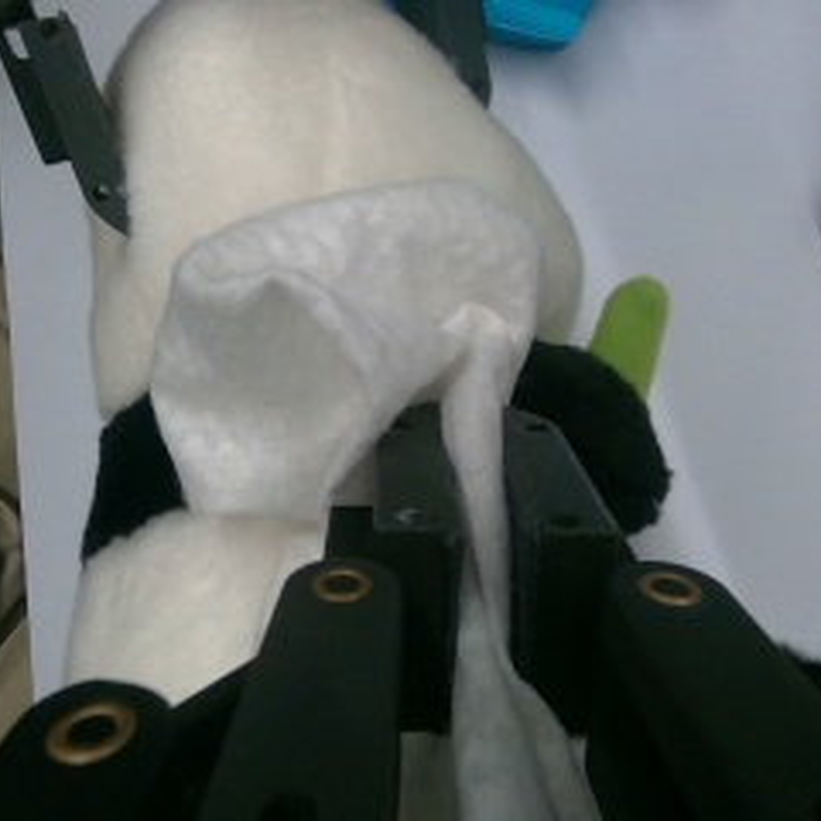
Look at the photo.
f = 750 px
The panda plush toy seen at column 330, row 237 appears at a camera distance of 0.123m.
